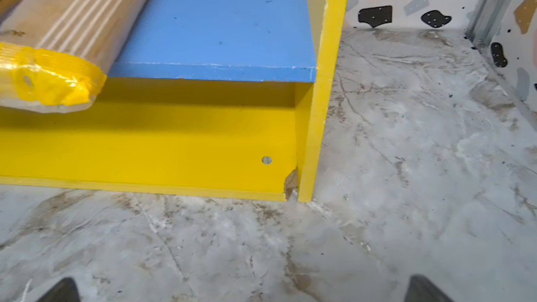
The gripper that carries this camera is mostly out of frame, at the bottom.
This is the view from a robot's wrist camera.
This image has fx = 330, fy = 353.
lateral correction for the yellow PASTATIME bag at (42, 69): left
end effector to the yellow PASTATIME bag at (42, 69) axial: 10 cm
